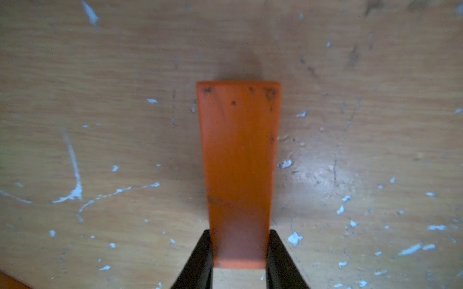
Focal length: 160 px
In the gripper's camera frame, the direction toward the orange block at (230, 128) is up.
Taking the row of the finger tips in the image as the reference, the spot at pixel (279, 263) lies below it.
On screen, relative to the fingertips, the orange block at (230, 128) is higher.
